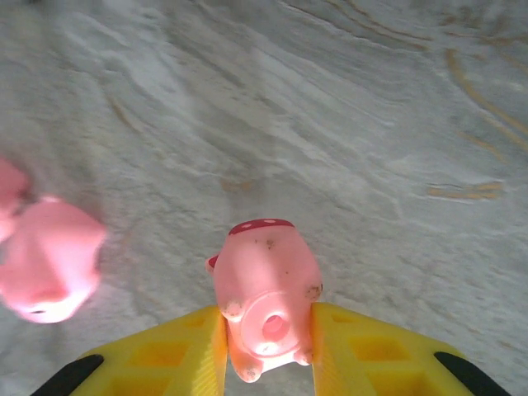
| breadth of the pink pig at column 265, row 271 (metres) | 0.029 |
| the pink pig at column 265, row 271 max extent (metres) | 0.040 |
